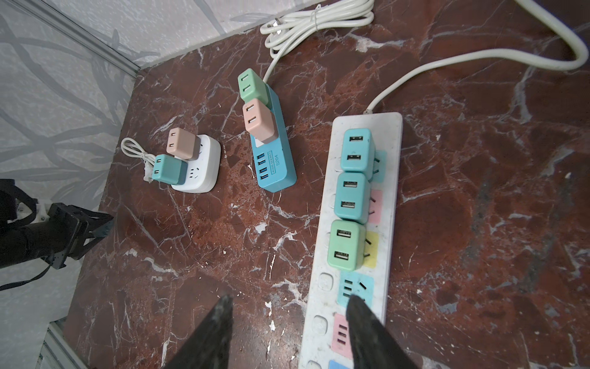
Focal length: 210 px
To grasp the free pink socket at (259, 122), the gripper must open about 0.040 m.
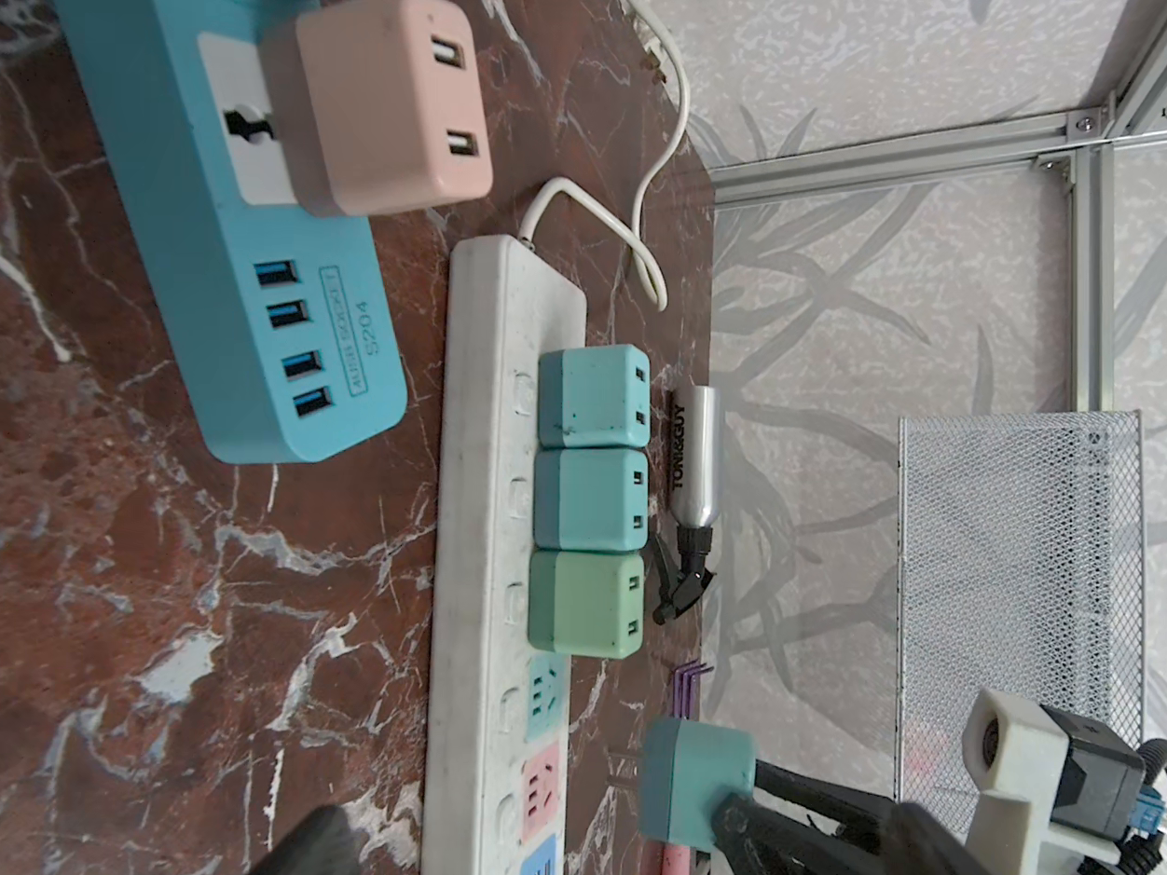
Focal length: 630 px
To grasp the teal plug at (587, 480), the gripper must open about 0.050 m.
